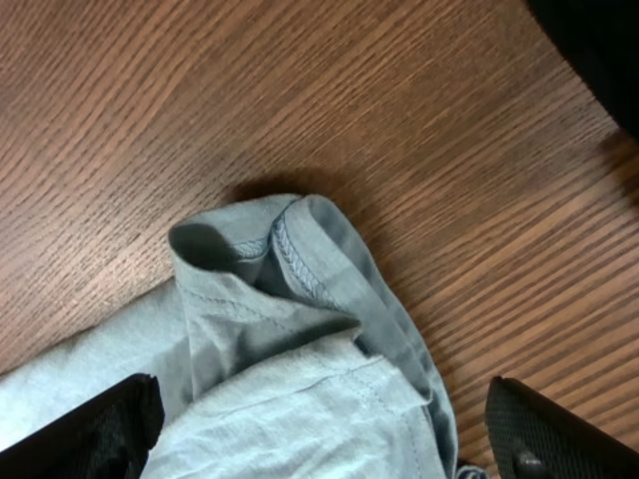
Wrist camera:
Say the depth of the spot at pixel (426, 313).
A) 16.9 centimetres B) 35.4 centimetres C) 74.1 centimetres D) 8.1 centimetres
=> A
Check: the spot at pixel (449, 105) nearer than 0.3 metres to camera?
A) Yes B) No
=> A
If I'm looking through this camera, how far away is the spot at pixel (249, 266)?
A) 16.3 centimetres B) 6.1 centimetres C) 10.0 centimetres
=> A
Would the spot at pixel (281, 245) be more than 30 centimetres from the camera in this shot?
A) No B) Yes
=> A
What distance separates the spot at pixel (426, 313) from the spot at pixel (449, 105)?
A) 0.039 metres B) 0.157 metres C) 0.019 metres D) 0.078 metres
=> D
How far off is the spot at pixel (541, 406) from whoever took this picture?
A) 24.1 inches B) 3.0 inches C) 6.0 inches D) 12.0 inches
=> B
